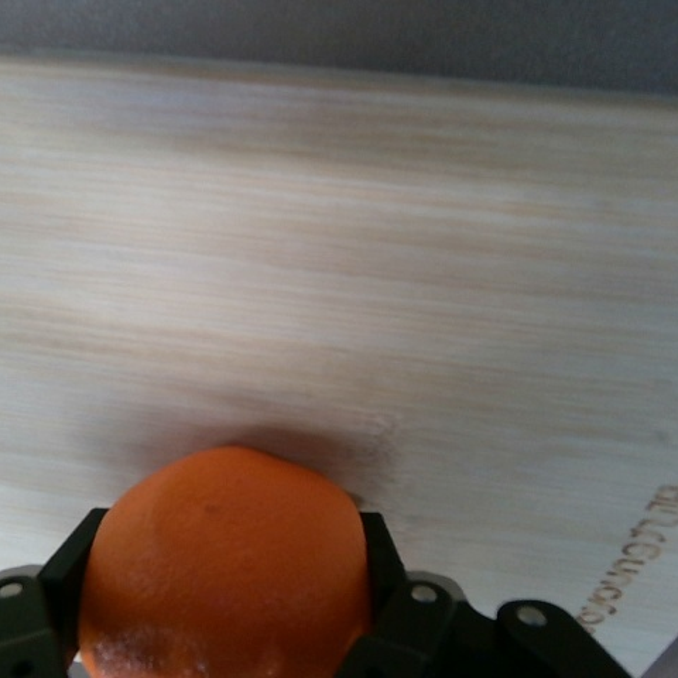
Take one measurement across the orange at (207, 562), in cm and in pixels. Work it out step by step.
Actual size ≈ 6.3 cm
Edges: (88, 562), (366, 562)
Apparent size = 366 − 88 = 278 px
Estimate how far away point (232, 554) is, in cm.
11.4
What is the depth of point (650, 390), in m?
0.120
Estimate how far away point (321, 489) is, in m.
0.136
